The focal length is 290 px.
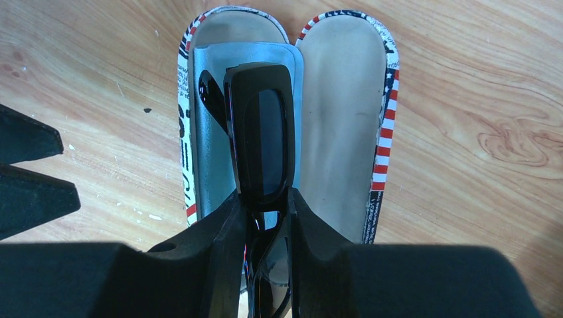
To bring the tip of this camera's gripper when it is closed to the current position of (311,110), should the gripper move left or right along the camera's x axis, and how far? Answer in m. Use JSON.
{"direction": "right", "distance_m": 0.023}

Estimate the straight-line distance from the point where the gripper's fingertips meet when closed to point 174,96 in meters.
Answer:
0.081

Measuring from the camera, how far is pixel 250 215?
125 mm

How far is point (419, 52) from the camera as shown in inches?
5.99

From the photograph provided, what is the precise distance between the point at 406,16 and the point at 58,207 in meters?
0.180

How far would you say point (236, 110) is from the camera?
10.9 centimetres

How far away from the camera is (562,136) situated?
0.164 meters

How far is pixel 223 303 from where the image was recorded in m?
0.082

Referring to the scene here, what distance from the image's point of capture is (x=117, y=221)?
0.667 ft

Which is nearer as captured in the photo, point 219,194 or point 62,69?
point 219,194

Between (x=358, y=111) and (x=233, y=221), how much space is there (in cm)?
7.7

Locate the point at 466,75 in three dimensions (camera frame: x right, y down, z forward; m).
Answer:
(0.103, -0.045, 0.155)

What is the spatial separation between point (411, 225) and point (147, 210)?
0.182 metres

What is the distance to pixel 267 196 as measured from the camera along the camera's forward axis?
0.125 m

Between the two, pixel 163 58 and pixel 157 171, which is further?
pixel 157 171

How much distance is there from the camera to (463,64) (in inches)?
6.04

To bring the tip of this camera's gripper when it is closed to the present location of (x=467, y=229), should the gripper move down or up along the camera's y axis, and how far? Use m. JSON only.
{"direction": "down", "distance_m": 0.029}

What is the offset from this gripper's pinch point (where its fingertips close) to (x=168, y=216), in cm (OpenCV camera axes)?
(-7.1, 2.2, 5.0)

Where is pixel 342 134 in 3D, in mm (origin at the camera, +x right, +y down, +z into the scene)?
(32, -11, 142)

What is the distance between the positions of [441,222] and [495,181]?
41 millimetres

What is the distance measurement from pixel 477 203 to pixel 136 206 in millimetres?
227

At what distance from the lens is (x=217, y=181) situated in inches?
5.36

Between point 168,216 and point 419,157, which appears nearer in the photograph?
point 419,157

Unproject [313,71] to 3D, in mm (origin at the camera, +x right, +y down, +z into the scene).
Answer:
(17, -44, 145)
